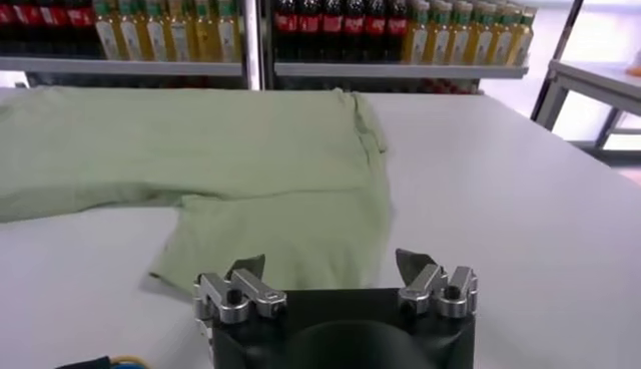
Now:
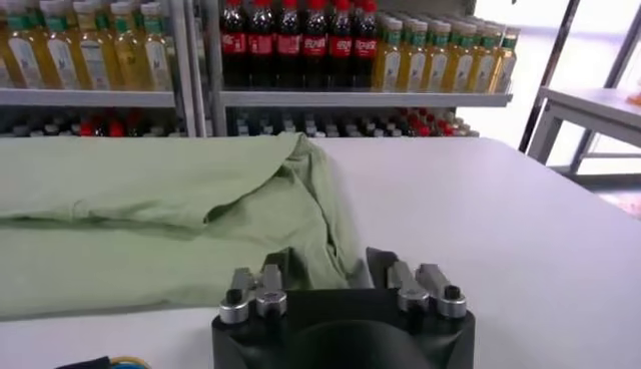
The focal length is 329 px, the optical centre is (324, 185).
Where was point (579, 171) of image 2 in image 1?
[606, 146]
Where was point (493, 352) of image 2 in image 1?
[449, 179]
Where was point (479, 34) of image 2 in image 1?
[499, 13]
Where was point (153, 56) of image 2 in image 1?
[224, 34]
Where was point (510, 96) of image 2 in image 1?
[526, 69]
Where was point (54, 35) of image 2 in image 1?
[151, 18]
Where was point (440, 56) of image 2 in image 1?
[462, 33]
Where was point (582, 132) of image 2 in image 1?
[609, 110]
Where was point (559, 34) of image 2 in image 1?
[572, 8]
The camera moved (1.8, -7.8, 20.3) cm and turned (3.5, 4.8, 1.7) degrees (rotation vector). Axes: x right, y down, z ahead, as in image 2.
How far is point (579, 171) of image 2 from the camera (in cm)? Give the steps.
In image 1: (606, 146)
Lens distortion: small
Corrected for the turn = (606, 146) rotated by (-3.5, -4.8, -1.7) degrees = (559, 161)
Disparity in x = 559 − 579 = -20 px
Pixels from centre = 559 − 324 = 235 px
Depth = (focal length × move right − pixels from centre × move ahead) ÷ disparity = (329 × 1.8 − 235 × 20.3) ÷ (-20) = (592.2 − 4770.5) ÷ (-20) = -4178.3 ÷ (-20) = 208.9 cm
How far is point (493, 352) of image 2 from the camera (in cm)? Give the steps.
In image 1: (449, 179)
Lens distortion: small
Corrected for the turn = (449, 179) rotated by (-3.5, -4.8, -1.7) degrees = (418, 196)
Disparity in y = 196 − 352 = -156 px
Pixels from centre = 196 − 185 = 11 px
Depth = (focal length × move down − pixels from centre × move ahead) ÷ disparity = (329 × (-7.8) − 11 × 20.3) ÷ (-156) = (-2566.2 − 223.3) ÷ (-156) = -2789.5 ÷ (-156) = 17.9 cm
